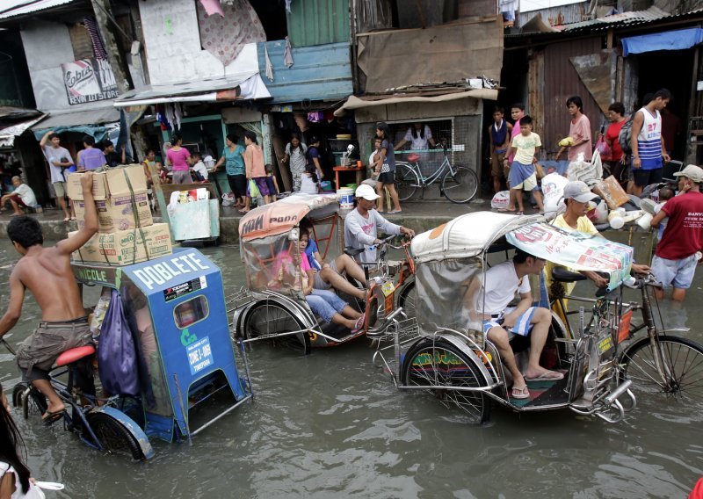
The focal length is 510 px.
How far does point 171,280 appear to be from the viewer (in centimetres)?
409

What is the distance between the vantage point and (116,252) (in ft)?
13.5

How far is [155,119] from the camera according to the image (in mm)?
14539

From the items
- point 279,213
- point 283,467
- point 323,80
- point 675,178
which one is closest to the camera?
point 283,467

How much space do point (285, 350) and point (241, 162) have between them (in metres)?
7.58

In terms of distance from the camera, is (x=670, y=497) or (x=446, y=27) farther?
(x=446, y=27)

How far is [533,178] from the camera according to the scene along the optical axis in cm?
951

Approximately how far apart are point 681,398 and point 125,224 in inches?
196

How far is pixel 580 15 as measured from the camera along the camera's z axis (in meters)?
17.9

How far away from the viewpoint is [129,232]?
4.20 metres

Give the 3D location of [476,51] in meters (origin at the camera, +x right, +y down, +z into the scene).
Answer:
(2.73, -4.32, 11.13)

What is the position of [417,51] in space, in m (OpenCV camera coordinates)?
(1.50, -4.49, 11.57)

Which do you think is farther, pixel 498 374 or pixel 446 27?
pixel 446 27

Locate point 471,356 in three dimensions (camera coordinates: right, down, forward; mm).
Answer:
(940, 836, 4000)

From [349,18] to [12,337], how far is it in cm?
951

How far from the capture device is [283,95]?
507 inches

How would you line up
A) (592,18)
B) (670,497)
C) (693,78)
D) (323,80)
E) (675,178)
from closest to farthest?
1. (670,497)
2. (675,178)
3. (693,78)
4. (323,80)
5. (592,18)

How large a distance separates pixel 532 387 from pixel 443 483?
1.12 metres

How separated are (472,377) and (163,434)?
8.53 ft

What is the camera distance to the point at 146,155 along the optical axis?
1449 cm

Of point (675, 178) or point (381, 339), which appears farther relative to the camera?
point (675, 178)

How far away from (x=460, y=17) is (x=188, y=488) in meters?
12.2

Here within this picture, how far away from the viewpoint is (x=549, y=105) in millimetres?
11367
